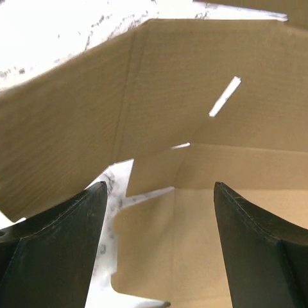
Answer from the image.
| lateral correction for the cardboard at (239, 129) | right |
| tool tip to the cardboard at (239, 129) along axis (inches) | 1.2 |
